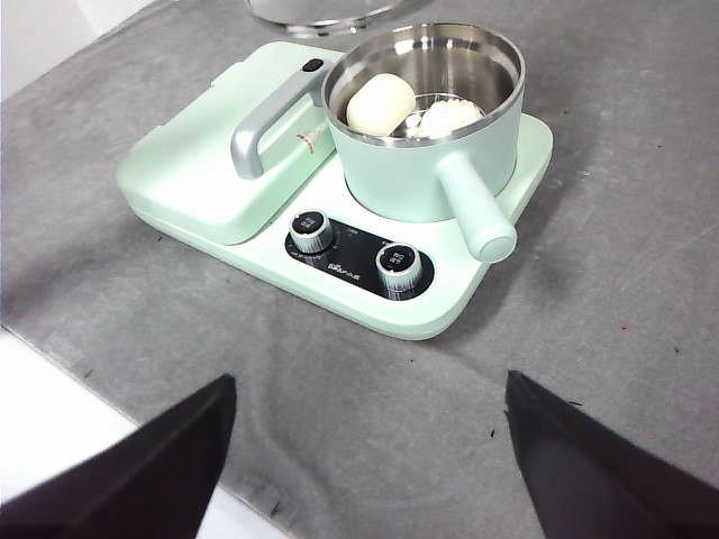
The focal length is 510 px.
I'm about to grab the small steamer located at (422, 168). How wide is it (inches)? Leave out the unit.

6

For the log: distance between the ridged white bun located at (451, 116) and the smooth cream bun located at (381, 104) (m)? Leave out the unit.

0.06

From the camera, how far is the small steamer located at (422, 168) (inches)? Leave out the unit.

15

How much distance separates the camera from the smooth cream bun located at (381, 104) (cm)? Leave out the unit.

42

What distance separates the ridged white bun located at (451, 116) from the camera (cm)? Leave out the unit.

40

